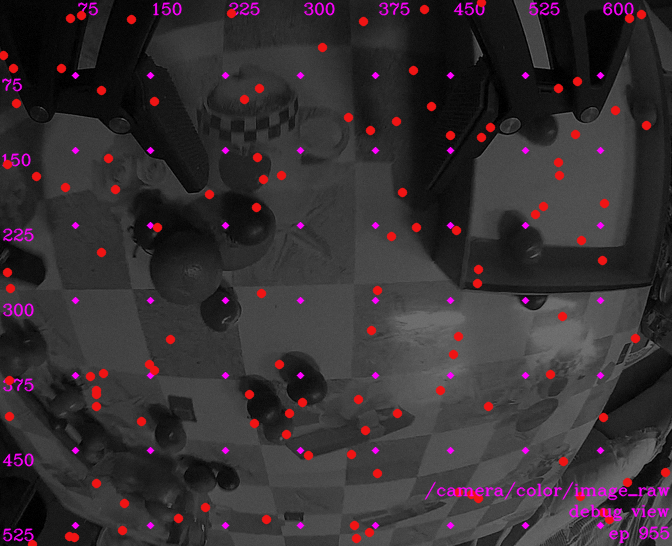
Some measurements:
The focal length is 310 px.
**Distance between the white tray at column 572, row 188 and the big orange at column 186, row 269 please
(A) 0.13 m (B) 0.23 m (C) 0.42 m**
(B) 0.23 m

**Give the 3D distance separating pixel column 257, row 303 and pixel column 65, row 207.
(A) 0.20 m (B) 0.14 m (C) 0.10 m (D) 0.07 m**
(B) 0.14 m

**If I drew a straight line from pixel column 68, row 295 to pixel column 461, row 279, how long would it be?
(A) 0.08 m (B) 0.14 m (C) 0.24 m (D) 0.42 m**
(C) 0.24 m

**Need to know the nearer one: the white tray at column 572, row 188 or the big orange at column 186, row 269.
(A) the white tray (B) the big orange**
(B) the big orange

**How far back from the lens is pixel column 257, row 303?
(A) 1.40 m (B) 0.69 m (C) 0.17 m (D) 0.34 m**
(C) 0.17 m

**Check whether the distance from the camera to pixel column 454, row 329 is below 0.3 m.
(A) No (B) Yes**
(B) Yes

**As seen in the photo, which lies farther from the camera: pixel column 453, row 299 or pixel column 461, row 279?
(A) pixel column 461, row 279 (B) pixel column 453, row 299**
(B) pixel column 453, row 299

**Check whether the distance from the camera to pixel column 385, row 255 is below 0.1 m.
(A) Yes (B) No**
(B) No

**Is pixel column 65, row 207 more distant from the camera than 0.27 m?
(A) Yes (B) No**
(B) No

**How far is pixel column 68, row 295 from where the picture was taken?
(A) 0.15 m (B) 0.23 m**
(A) 0.15 m

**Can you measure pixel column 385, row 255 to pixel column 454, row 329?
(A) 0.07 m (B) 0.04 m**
(A) 0.07 m

